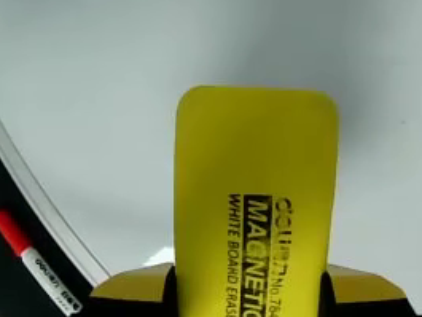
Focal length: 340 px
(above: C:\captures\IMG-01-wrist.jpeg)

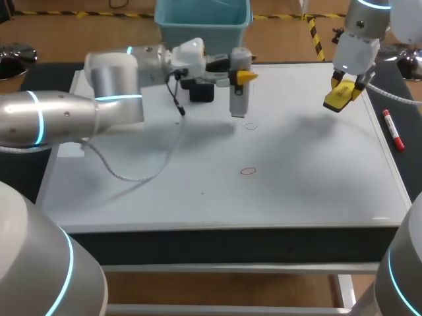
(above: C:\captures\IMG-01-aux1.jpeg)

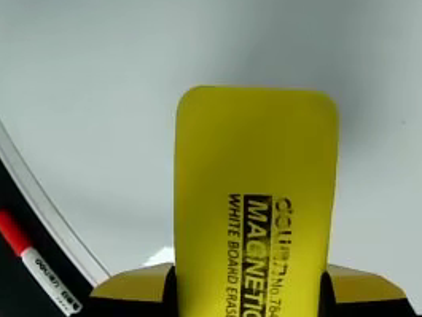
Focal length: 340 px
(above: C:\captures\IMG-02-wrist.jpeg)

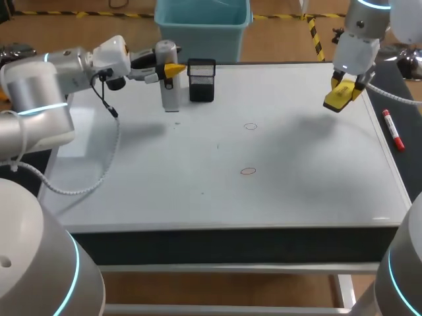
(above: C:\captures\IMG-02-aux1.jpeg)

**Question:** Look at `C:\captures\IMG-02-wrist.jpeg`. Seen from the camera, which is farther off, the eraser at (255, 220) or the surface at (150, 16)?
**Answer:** The surface at (150, 16)

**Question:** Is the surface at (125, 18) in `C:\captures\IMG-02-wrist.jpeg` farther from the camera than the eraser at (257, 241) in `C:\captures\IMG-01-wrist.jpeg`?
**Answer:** Yes

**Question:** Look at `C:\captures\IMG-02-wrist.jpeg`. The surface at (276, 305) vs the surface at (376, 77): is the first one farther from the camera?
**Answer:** No

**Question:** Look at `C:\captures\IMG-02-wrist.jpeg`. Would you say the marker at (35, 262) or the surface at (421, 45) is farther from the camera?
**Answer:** The marker at (35, 262)

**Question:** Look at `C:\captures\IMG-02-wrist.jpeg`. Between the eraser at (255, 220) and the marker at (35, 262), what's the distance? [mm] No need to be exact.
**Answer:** Approx. 203 mm

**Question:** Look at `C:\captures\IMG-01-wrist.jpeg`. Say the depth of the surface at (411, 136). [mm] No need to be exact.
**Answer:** Approx. 195 mm

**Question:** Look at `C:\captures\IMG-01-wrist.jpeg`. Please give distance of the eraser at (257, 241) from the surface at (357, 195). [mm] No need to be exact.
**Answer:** Approx. 134 mm

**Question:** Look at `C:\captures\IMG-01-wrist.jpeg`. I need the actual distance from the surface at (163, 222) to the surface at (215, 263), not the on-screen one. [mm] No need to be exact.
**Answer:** Approx. 123 mm

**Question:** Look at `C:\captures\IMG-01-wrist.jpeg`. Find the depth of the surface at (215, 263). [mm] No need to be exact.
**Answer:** Approx. 94 mm

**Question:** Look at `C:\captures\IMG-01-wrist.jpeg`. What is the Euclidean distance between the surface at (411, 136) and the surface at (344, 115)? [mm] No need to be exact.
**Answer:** Approx. 51 mm

